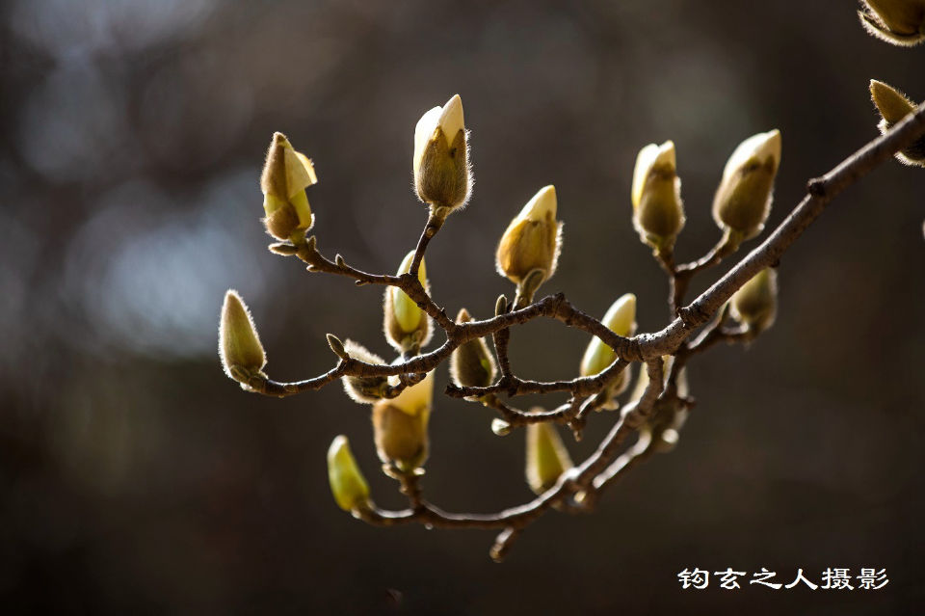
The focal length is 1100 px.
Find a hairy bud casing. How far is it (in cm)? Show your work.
Position in the image: (442, 157)
Opposite edges: (443, 105), (444, 209)
Apparent span = sqrt((444 - 443)^2 + (209 - 105)^2) = 104 px
Actual span ≈ 3.3 cm
Distance = focal length * actual span / apparent span = 1100 * 3.3 / 104 = 34.9 cm
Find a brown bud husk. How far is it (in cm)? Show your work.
Position in the image: (286, 191)
Opposite edges: (281, 133), (290, 239)
Apparent span = sqrt((290 - 281)^2 + (239 - 133)^2) = 106 px
Actual span ≈ 3.3 cm
Distance = focal length * actual span / apparent span = 1100 * 3.3 / 106 = 34.2 cm
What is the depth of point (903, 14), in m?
0.327
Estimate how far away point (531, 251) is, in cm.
37.2
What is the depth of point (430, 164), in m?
0.348
